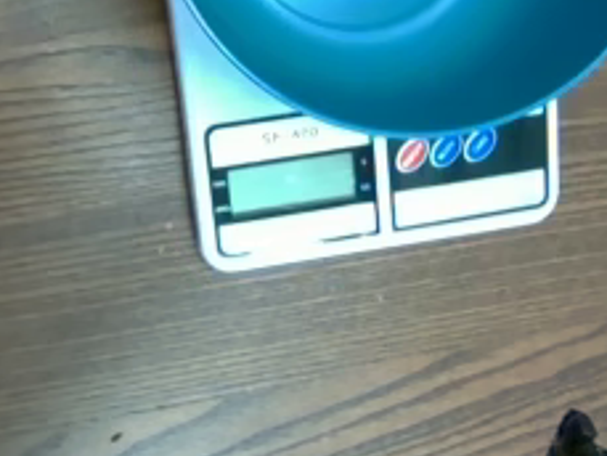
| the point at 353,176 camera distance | 0.360 metres. |
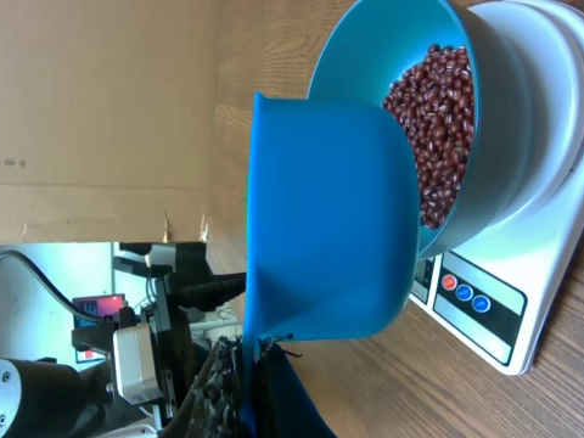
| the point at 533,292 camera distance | 0.237 metres. |
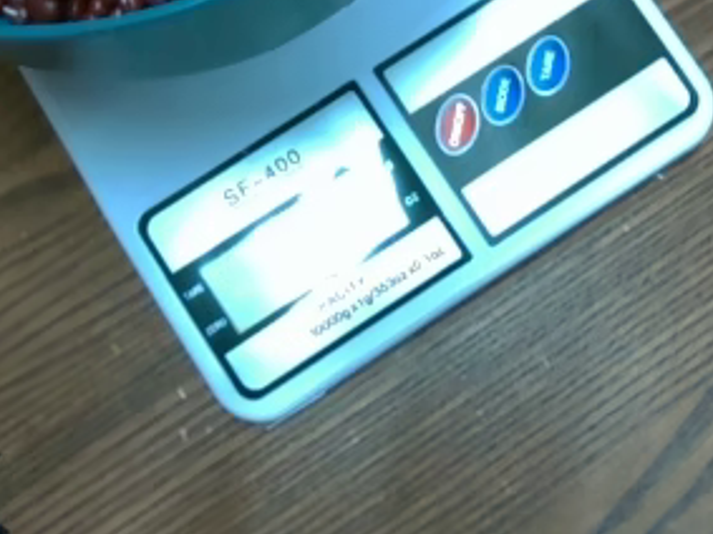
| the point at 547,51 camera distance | 0.210 metres. |
